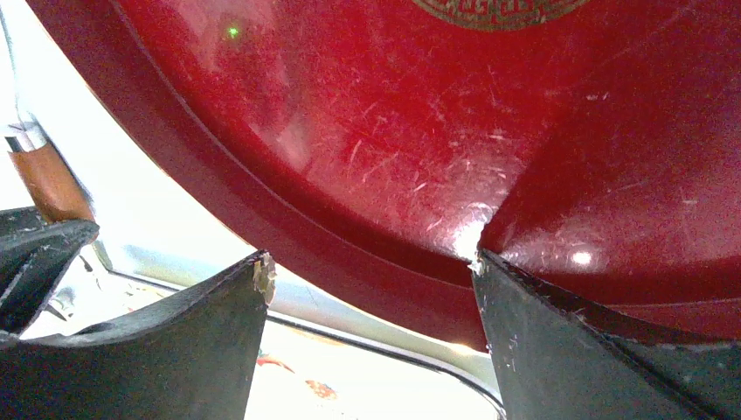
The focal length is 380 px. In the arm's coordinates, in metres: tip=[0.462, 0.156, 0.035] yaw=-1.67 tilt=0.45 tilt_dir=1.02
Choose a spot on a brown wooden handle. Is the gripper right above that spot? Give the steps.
Brown wooden handle: at (55, 190)
Spot straight below the gripper: (385, 233)
Offset right in the image ≈ -0.228 m
Offset up in the image ≈ -0.036 m, after correcting for the viewing angle (in raw pixels, the point is above the landing spot)
Image right, in the arm's axes = (cos(yaw), sin(yaw)) = (cos(-1.67), sin(-1.67)) = (-0.099, -0.995)
Image up, in the arm's axes = (-sin(yaw), cos(yaw)) = (0.995, -0.099)
Move = offset right × image right + offset up × image up = -0.228 × (-0.099, -0.995) + (-0.036) × (0.995, -0.099) = (-0.013, 0.230) m
Target = tip + move = (0.462, 0.156) + (-0.013, 0.230) = (0.449, 0.386) m
Distance to move = √((-0.013)² + 0.230²) = 0.230 m
Lined up (within 0.02 m)? 0.230 ≥ 0.02, so no
